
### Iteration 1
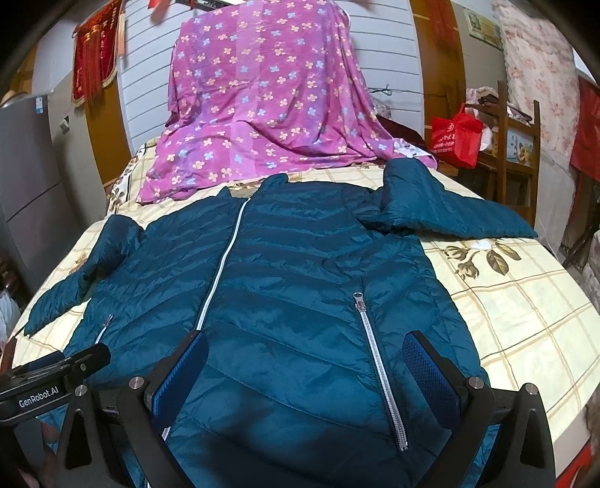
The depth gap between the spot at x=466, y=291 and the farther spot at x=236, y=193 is 38.2 centimetres.

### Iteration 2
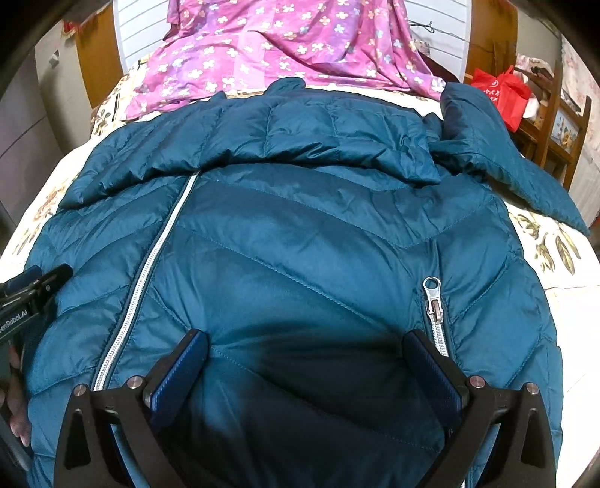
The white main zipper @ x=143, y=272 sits 11.9 centimetres from the camera.
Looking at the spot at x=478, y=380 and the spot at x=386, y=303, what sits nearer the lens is the spot at x=478, y=380.
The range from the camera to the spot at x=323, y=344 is 9.7 centimetres.
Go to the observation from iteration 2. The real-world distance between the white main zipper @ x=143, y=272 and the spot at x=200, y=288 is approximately 4.8 centimetres.
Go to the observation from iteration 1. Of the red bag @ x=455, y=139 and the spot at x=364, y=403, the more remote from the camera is the red bag @ x=455, y=139.
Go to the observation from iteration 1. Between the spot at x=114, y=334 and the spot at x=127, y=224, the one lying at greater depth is the spot at x=127, y=224.
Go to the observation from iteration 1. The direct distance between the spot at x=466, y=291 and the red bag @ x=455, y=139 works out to 104.2 centimetres.
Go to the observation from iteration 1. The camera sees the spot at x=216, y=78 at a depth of 77.6 centimetres.
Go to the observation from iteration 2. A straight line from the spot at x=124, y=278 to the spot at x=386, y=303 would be 15.4 centimetres long.
